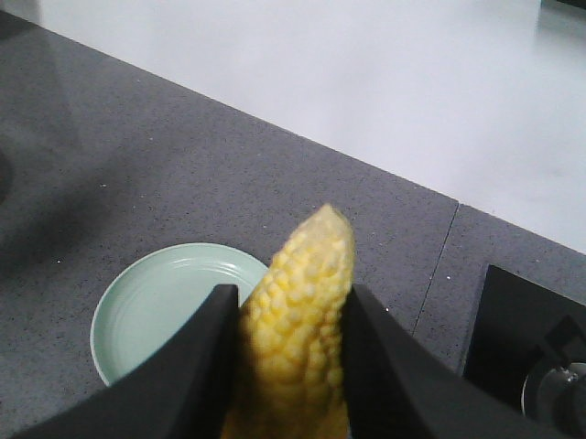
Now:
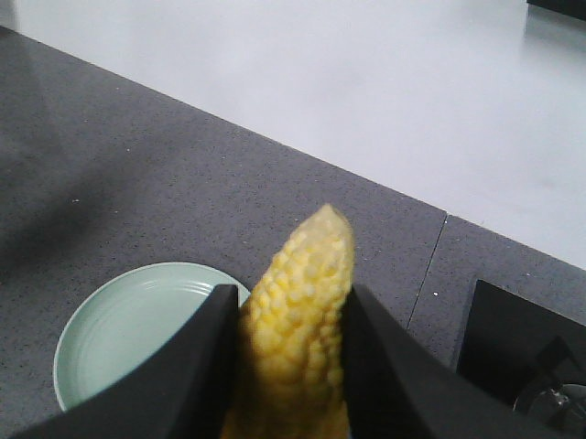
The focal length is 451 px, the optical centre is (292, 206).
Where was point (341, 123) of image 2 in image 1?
[356, 115]
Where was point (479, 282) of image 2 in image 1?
[490, 267]
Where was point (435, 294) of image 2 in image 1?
[448, 277]
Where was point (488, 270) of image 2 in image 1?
[499, 256]
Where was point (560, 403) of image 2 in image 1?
[569, 380]
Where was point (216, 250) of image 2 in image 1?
[238, 233]
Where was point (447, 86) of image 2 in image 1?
[461, 78]
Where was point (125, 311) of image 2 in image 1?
[155, 288]
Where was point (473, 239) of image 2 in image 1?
[484, 227]
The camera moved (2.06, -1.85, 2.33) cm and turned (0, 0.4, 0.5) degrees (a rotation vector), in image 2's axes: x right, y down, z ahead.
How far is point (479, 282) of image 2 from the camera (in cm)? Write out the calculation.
Same point in image 1: (490, 267)
Lens distortion: small
With the camera's turn undone = (490, 267) rotated by (0, -0.4, -0.5) degrees = (487, 265)
Shift in y = 265 − 282 = -17 px
Pixels from centre = 265 − 206 = 59 px
Depth = (focal length × move down − pixels from centre × move ahead) / shift = (451 × (-1.85) − 59 × 2.33) / (-17) = (-834.35 − 137.47) / (-17) = -971.82 / (-17) = 57.2 cm
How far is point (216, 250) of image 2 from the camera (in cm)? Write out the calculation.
Same point in image 1: (238, 233)
Lens distortion: small
With the camera's turn undone = (238, 233) rotated by (0, -0.4, -0.5) degrees = (235, 234)
Shift in x = 235 − 216 = 19 px
Pixels from centre = 235 − 292 = -57 px
Depth = (focal length × move right − pixels from centre × move ahead) / shift = (451 × 2.06 − (-57) × 2.33) / 19 = (929.06 − (-132.81)) / 19 = 1061.87 / 19 = 55.9 cm
